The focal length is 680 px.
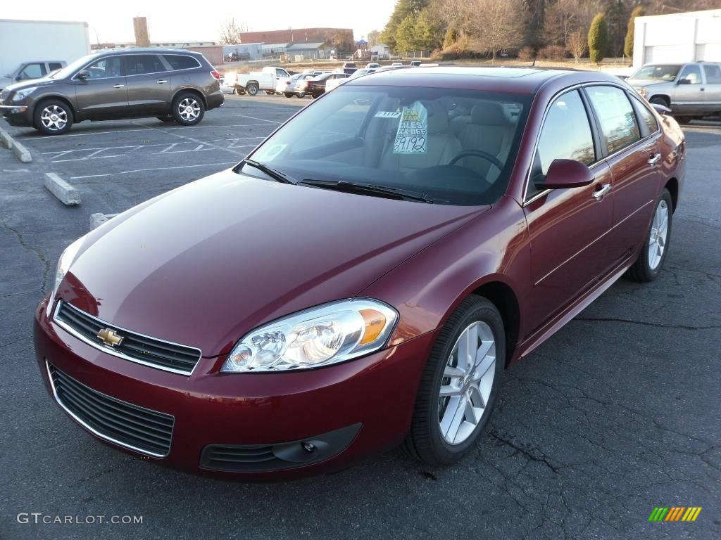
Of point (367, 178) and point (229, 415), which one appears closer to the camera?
point (229, 415)

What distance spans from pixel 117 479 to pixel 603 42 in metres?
61.0

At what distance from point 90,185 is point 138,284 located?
22.9 ft

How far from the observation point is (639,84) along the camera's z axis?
725 inches

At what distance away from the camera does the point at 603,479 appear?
2828 millimetres

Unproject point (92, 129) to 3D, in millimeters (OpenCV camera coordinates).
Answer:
(-6354, -3348, 16062)

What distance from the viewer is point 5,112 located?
14.6 meters

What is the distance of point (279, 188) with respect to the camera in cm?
352

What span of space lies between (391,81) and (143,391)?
2.47 m

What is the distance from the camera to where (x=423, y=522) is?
2.57 metres

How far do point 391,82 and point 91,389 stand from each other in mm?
2466

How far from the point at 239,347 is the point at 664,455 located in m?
1.96

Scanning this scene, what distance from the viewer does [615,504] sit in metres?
2.67

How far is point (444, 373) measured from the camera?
2756 mm

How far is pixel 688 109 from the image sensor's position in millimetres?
17766

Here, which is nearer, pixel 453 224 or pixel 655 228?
pixel 453 224

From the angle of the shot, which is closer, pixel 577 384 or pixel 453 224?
pixel 453 224

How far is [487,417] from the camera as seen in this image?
308 centimetres

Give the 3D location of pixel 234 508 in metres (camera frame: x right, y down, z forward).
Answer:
(-0.49, 0.93, 2.64)

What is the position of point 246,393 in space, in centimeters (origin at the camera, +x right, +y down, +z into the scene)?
(-38, 41, 227)

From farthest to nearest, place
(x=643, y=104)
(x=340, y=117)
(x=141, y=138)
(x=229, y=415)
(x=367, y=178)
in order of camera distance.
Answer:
(x=141, y=138)
(x=643, y=104)
(x=340, y=117)
(x=367, y=178)
(x=229, y=415)

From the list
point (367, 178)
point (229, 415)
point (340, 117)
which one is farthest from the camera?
point (340, 117)

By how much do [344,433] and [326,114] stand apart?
235 centimetres
